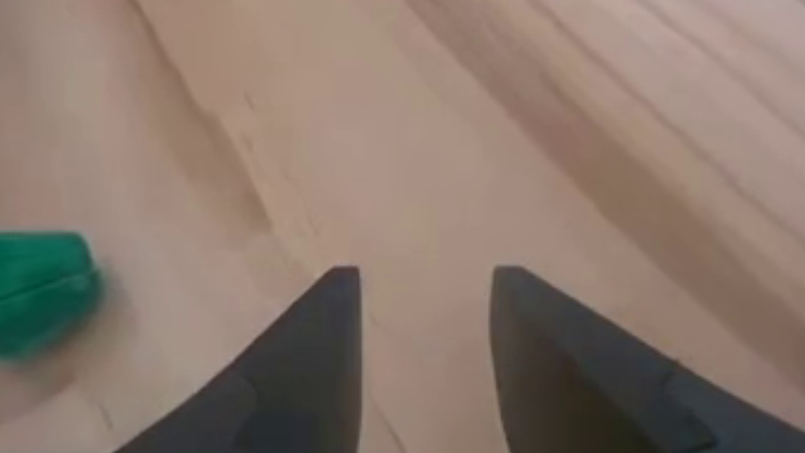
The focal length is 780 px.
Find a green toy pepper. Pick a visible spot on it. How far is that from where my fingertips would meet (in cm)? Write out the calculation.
Where the fingertips would meet: pixel (439, 291), depth ~ 10.9 cm
Green toy pepper: pixel (20, 274), depth ~ 27.8 cm
Ahead = object depth - fingertip depth = 27.8 - 10.9 = 16.9 cm
Right of the fingertips ~ -13.4 cm
Down from the fingertips ~ 2.3 cm
Total distance = sqrt(ahead**2 + right**2 + down**2) = sqrt(16.9**2 + (-13.4)**2 + 2.3**2) = 21.7 cm
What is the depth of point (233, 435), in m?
0.06
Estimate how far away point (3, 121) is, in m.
0.38
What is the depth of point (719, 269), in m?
0.28
